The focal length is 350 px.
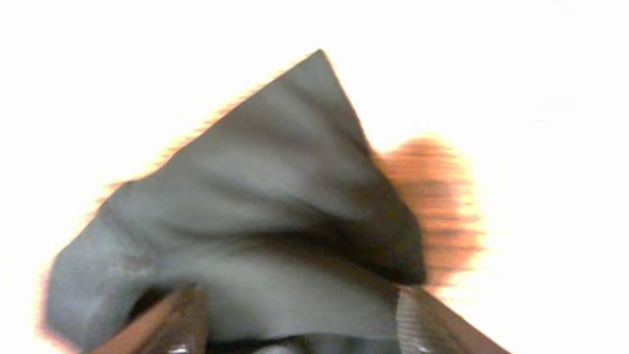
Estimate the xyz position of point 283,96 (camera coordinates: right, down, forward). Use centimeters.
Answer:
(-1.7, -4.4, 18.8)

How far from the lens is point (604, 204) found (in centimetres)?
16.3

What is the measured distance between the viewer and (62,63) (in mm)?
239

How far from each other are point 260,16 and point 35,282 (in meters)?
0.318

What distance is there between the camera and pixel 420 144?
0.181 metres

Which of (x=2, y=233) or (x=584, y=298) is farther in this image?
(x=2, y=233)

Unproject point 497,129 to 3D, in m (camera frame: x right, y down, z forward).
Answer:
(0.088, -0.023, 0.169)

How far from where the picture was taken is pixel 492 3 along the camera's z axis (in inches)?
6.21

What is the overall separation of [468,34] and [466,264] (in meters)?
0.117

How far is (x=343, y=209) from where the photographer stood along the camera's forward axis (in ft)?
0.562

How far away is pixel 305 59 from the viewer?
0.188 meters

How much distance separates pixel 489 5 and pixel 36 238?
0.375m

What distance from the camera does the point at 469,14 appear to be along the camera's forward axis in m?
0.161

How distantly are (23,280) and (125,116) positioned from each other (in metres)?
0.215

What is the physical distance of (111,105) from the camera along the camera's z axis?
0.235 metres

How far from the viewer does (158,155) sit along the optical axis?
23.2 centimetres

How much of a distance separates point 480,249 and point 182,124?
0.192 m

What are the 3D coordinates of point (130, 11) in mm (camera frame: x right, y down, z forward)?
(-117, -105, 213)

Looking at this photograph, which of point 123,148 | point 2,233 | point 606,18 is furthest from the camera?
point 2,233

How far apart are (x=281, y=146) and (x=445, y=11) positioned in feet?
0.333

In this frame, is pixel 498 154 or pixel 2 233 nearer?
pixel 498 154

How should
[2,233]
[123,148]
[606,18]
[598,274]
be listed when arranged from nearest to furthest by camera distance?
[606,18] < [598,274] < [123,148] < [2,233]

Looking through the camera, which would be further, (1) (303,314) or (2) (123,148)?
(2) (123,148)
